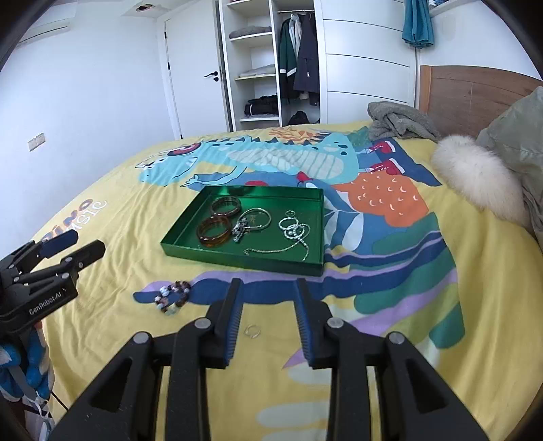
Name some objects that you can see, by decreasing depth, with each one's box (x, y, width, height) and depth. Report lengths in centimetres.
black bag: [288, 111, 22, 14]; 158.9 cm
gray towel: [239, 64, 36, 13]; 135.2 cm
dark jacket: [294, 13, 26, 80]; 121.7 cm
dark jacket: [278, 19, 21, 81]; 120.8 cm
gray towel: [368, 101, 72, 41]; 61.8 cm
brown bangle bracelet: [210, 196, 31, 21]; 49.7 cm
silver bangle bracelet: [232, 207, 40, 36]; 41.8 cm
green metal tray: [161, 186, 163, 90]; 41.1 cm
brown bangle bracelet: [196, 215, 35, 32]; 39.3 cm
beaded bracelet: [154, 281, 37, 34]; 30.0 cm

